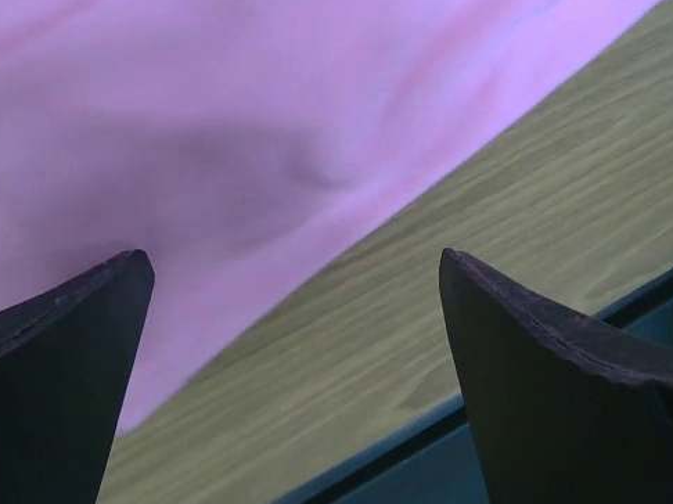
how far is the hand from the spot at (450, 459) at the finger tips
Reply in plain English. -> 19.7 cm in a straight line.
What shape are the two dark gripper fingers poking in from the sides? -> They are wedge-like, narrowing to rounded tips.
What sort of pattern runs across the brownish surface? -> It has a streaky wood-grain pattern.
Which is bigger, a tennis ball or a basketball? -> A basketball
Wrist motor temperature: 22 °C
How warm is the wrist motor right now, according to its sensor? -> The wrist motor reads 22 °C.
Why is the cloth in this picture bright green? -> The cloth is actually pink, not green.
